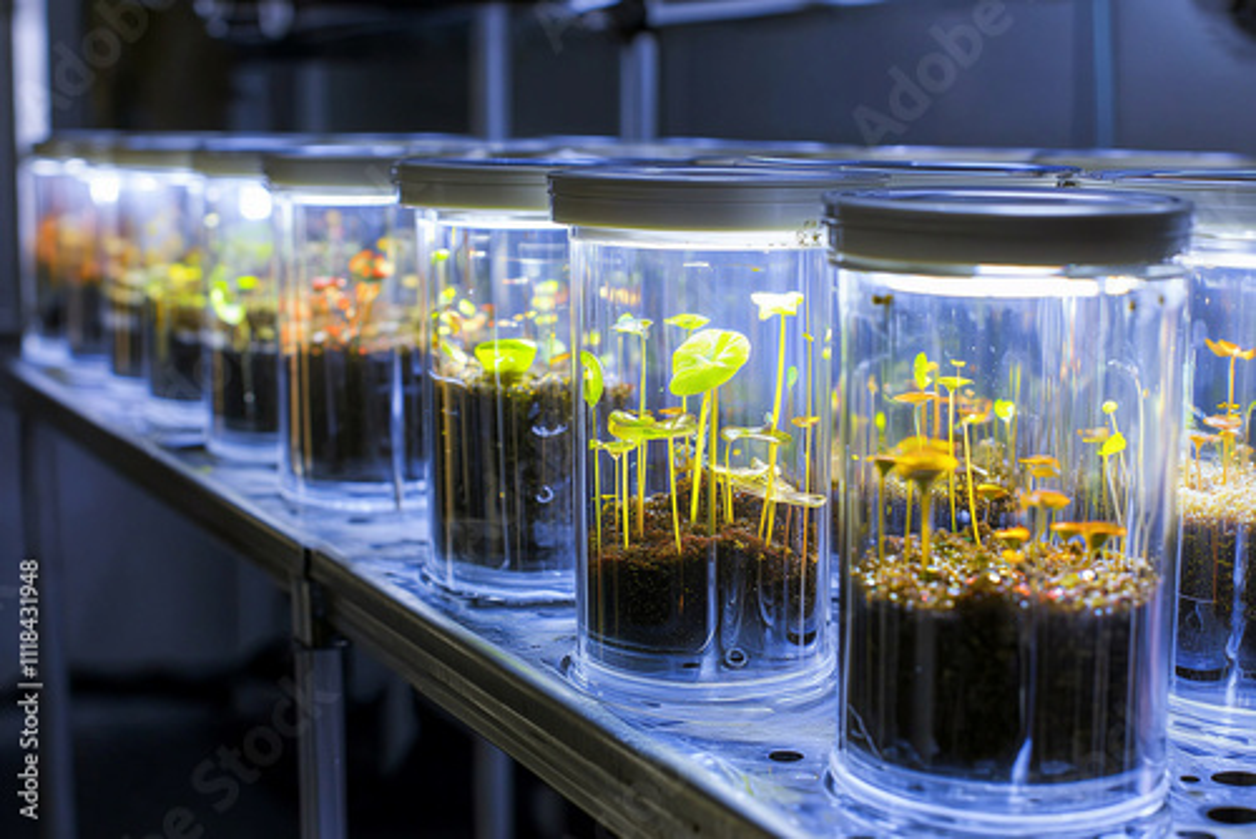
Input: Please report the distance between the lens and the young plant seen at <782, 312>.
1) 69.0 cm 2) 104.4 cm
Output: 1
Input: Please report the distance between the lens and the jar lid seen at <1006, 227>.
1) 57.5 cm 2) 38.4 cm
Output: 1
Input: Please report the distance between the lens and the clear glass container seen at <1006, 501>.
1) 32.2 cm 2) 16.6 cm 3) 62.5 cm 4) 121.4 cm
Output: 3
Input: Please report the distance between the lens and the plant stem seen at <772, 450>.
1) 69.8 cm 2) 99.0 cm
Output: 1
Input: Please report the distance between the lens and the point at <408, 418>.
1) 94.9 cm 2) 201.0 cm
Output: 1
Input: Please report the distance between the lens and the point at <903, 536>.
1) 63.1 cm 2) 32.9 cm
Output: 1
